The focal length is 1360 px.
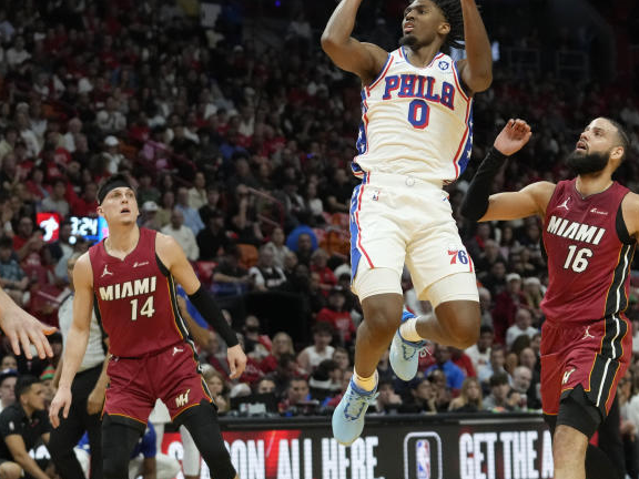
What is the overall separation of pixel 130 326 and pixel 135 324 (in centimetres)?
4

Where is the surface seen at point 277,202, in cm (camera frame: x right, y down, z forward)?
(-58, -52, 1906)

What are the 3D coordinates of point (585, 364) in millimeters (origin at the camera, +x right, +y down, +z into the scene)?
(1295, 608, 6639)

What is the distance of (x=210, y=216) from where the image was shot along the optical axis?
17.5m

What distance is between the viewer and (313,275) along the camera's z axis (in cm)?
1707

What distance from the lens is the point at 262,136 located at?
2099 centimetres

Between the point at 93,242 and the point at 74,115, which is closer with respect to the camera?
the point at 93,242

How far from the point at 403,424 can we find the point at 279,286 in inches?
129

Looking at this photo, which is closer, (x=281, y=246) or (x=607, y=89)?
(x=281, y=246)

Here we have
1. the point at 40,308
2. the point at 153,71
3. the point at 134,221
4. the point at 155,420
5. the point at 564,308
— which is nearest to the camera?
the point at 564,308

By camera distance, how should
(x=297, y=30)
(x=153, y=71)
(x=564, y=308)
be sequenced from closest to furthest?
(x=564, y=308)
(x=153, y=71)
(x=297, y=30)

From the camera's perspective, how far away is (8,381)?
1192 cm

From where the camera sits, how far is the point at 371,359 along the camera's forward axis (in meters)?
7.07

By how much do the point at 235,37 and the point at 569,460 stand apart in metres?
19.4

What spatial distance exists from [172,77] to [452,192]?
188 inches

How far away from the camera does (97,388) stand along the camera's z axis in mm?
10041

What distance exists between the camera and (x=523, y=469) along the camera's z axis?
15382 mm

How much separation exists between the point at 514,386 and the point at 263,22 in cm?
1260

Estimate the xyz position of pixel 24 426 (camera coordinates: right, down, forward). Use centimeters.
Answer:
(-252, 160, 1159)

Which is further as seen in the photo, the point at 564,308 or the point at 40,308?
the point at 40,308

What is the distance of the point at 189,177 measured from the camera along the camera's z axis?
1902 centimetres

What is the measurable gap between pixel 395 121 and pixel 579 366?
5.09ft

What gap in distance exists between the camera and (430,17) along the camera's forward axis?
7173 millimetres
